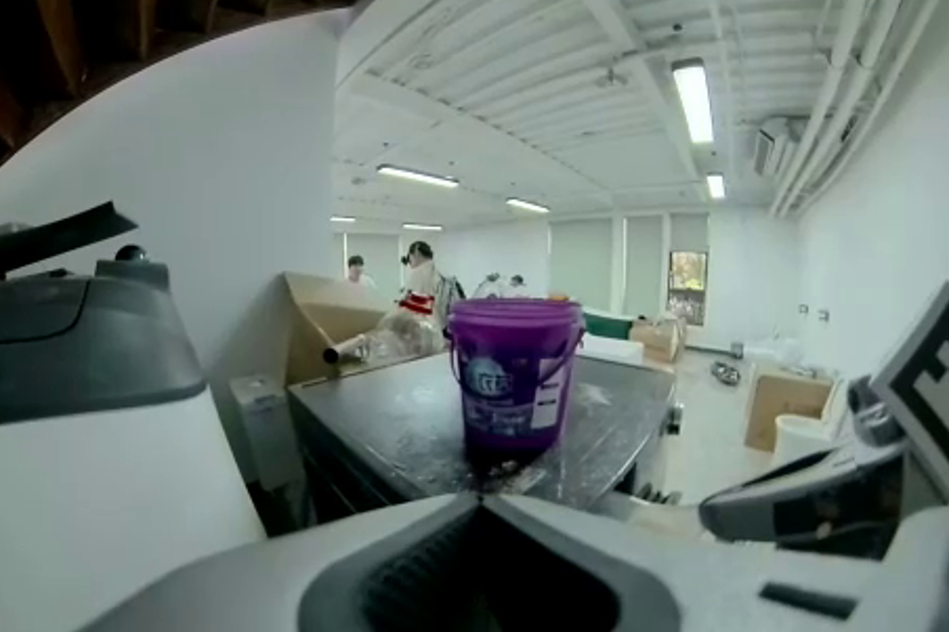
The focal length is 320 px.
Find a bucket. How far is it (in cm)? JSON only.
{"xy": [511, 378], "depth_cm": 32.6}
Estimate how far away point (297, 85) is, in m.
1.11
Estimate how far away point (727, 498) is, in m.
0.14
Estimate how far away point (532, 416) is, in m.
0.34
